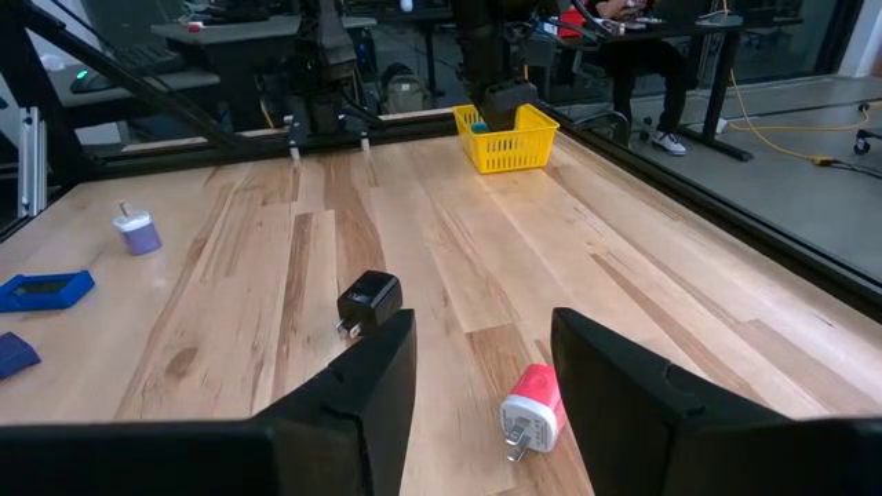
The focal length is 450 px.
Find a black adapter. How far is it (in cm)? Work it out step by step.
Location: (365, 302)
Edge pixels: (341, 328), (395, 277)
Span in pixels = √((395 - 341)² + (328 - 277)²) = 74 px
Real span ≈ 5.4 cm
Depth = focal length × real span / span in pixels = 450 × 5.4 / 74 = 32.8 cm
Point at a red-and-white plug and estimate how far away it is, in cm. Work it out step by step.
Location: (531, 408)
Edge pixels: (522, 375), (541, 452)
Span in pixels = √((541 - 522)² + (452 - 375)²) = 79 px
Real span ≈ 3.9 cm
Depth = focal length × real span / span in pixels = 450 × 3.9 / 79 = 22.2 cm
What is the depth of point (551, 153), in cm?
66.6
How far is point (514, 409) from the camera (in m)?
0.225
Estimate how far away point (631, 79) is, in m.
3.202
